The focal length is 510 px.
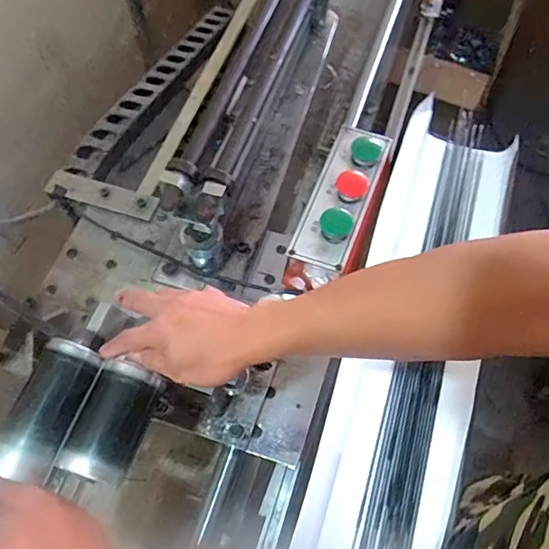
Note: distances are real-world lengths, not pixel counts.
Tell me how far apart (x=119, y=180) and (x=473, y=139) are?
124.7 centimetres

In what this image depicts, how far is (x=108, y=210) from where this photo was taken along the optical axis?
76.1 centimetres

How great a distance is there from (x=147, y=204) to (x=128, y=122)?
0.646 ft

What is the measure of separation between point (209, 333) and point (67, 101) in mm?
1590

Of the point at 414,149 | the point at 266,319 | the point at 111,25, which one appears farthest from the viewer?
the point at 111,25

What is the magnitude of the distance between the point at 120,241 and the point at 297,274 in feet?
0.849

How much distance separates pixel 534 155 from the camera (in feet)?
5.362

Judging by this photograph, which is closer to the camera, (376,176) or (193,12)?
(376,176)

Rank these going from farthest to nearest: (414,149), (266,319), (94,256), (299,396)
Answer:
(414,149) > (94,256) > (299,396) > (266,319)

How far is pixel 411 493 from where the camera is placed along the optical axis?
2.023 ft

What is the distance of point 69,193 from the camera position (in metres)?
0.782

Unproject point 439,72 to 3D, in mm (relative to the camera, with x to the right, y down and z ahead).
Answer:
(452, -542, 1438)

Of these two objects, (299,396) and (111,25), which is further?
(111,25)

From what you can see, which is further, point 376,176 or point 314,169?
point 314,169

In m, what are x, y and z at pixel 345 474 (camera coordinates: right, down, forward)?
(0.095, 0.265, 0.653)

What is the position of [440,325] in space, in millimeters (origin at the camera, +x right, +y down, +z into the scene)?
(117, 37, 356)

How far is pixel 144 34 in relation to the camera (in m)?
1.776

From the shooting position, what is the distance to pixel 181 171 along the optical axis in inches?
23.20

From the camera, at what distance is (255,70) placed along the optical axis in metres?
0.981

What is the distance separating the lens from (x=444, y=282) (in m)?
0.348

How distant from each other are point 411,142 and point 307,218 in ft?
0.951

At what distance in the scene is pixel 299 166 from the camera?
0.936 m

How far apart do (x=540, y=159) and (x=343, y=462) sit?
1.363m
